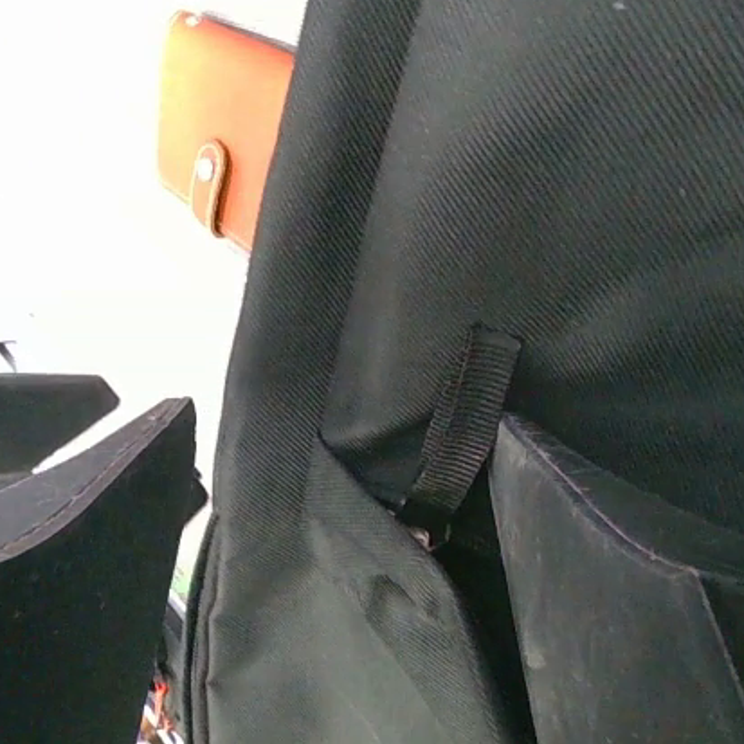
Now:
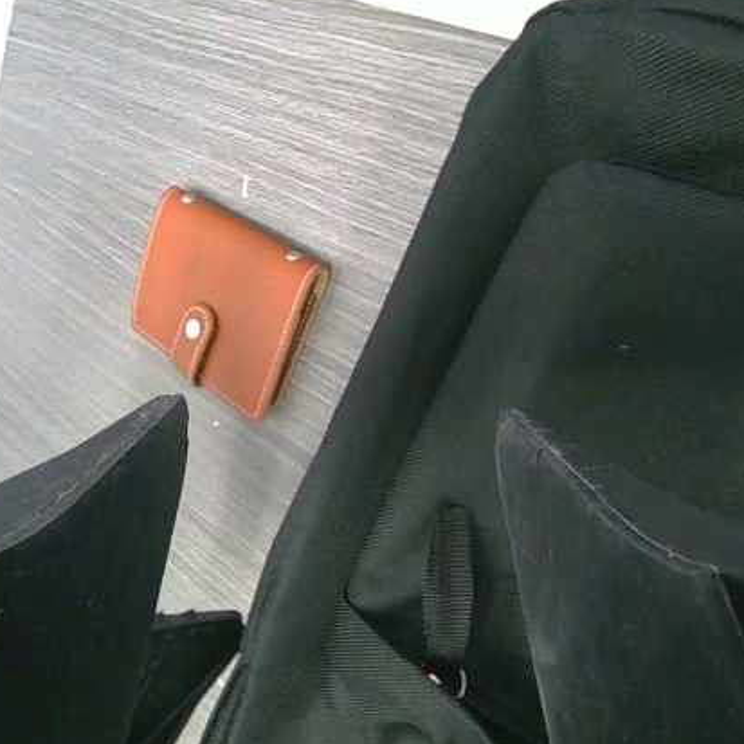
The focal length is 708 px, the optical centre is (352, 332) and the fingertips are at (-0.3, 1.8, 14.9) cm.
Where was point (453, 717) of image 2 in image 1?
[428, 576]
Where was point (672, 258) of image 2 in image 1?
out of view
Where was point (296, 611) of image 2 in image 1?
[262, 450]
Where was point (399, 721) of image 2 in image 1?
[381, 576]
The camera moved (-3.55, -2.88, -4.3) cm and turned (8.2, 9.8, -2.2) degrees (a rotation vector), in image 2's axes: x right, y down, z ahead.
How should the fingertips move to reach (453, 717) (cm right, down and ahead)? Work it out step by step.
Same point in image 1: (428, 576)
Lens distortion: small
Corrected for the turn = (428, 576) rotated by (-8.2, -9.8, 2.2) degrees = (295, 696)
Disparity in x = 295 - 453 = -158 px
Pixels from centre = 295 - 352 = -57 px
Depth = (focal length × move right - pixels from centre × move ahead) / disparity = (708 × (-3.55) - (-57) × (-4.3)) / (-158) = (-2513.4 - 245.1) / (-158) = -2758.5 / (-158) = 17.5 cm
Right of the camera = (x - centre x) × depth / focal length = (453 - 352) × 17.5 / 708 = 2.5 cm
Down from the camera = (y - centre y) × depth / focal length = (717 - 332) × 17.5 / 708 = 9.5 cm
Offset = (right, down, depth) - fingertips = (2.5, 9.5, 17.5) - (-0.3, 1.8, 14.9) = (2.8, 7.7, 2.6) cm
Between the fingers? no
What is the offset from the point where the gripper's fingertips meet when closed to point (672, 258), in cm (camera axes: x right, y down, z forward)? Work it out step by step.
Same point in image 1: out of view, so can't triangulate
Depth ≈ 14.6 cm
Right of the camera = (x - centre x) × depth / focal length = (672 - 352) × 14.6 / 708 = 6.6 cm
Down from the camera = (y - centre y) × depth / focal length = (258 - 332) × 14.6 / 708 = -1.5 cm
Offset = (right, down, depth) - fingertips = (6.6, -1.5, 14.6) - (-0.3, 1.8, 14.9) = (6.9, -3.3, -0.3) cm
Between the fingers? no
